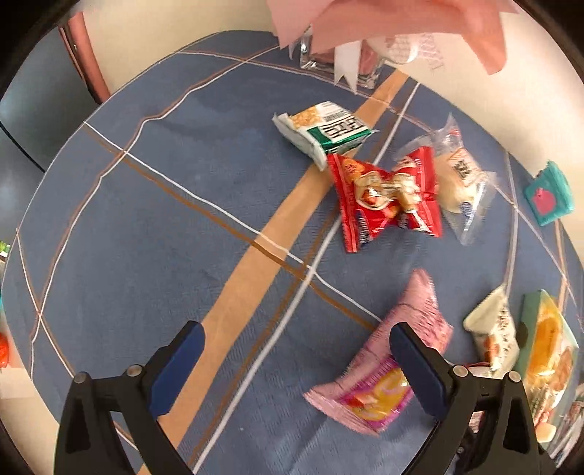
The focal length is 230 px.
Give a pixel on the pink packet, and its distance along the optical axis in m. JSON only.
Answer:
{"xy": [387, 365], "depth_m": 0.103}

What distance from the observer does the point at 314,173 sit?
0.173 meters

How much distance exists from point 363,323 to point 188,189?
0.552 ft

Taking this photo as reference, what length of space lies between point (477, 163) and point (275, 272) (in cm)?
29.0

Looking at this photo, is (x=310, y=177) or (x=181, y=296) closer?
(x=181, y=296)

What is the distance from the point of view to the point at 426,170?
13.6 cm

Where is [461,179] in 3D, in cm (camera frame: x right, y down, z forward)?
(13.6, -6.3, 13.9)

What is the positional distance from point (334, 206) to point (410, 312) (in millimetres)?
93

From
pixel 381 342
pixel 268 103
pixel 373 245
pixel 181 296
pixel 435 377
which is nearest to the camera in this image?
pixel 435 377

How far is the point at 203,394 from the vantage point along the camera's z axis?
0.121 meters

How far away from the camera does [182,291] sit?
140mm

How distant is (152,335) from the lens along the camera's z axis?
0.129 meters

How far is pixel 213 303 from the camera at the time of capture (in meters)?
0.140

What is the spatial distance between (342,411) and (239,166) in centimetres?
18.9

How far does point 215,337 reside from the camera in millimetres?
134

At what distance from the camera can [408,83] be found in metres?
0.245

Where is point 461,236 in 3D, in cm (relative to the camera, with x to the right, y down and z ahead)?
(15.7, -1.9, 16.9)

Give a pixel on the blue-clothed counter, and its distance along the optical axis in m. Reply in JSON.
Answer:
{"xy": [153, 205], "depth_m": 0.157}

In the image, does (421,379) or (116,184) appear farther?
(116,184)
